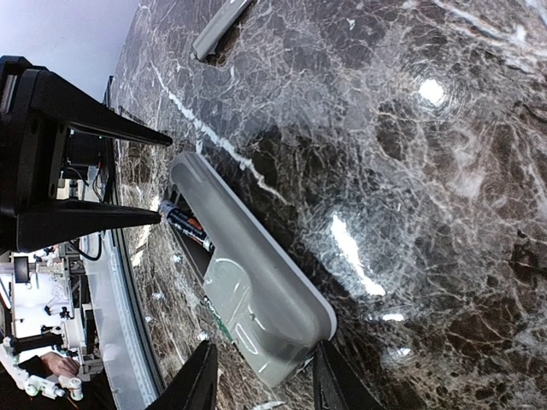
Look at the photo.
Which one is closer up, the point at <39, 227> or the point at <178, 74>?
point at <39, 227>
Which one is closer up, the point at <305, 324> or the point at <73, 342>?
point at <305, 324>
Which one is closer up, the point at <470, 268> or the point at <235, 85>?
point at <470, 268>
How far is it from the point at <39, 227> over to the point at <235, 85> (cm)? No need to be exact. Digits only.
13
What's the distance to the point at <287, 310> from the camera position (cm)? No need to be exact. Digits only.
10
